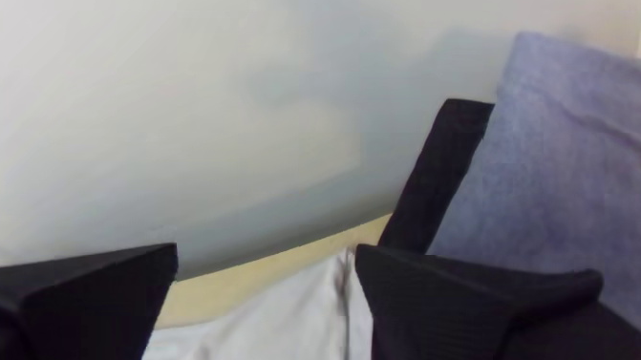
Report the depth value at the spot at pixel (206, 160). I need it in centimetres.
~37 centimetres.
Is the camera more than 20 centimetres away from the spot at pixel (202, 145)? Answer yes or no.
Yes.
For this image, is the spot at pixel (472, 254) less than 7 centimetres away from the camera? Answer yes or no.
No.
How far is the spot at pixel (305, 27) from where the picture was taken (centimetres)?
~27 centimetres.
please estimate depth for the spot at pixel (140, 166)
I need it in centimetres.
~36 centimetres.
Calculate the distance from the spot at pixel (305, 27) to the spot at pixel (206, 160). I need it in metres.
~0.20 metres.
